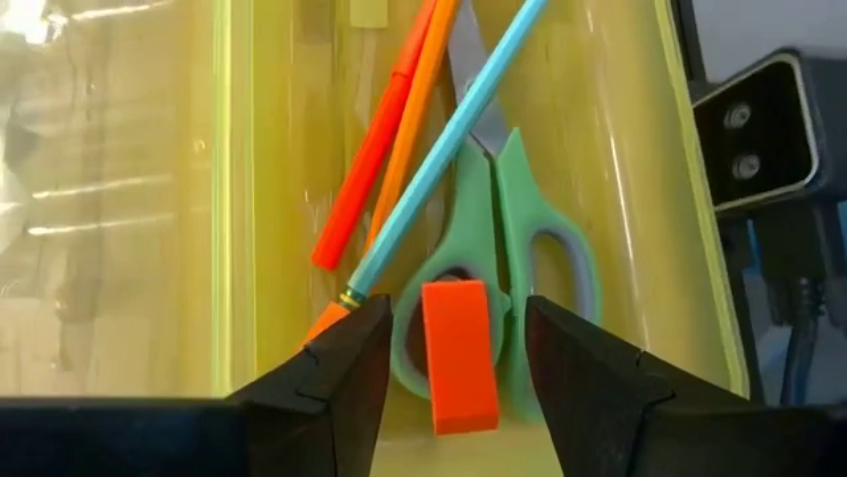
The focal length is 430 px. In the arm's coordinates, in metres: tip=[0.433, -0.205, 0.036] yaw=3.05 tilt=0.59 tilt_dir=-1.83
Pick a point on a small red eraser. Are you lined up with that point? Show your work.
Small red eraser: pixel (461, 357)
Spot straight below the gripper: (465, 317)
Error right in the picture ≈ -0.002 m
Error up in the picture ≈ -0.010 m
Picture right, in the arm's axes = (cos(yaw), sin(yaw)) = (cos(3.05), sin(3.05)) = (-0.996, 0.091)
Picture up, in the arm's axes = (-sin(yaw), cos(yaw)) = (-0.091, -0.996)
Move = error right × picture right + error up × picture up = -0.002 × (-0.996, 0.091) + (-0.010) × (-0.091, -0.996) = (0.003, 0.010) m
New position = tip + move = (0.433, -0.205) + (0.003, 0.010) = (0.436, -0.195) m
Distance to move = √(0.003² + 0.010²) = 0.010 m
Lined up (within 0.02 m)? 0.010 < 0.02, so yes
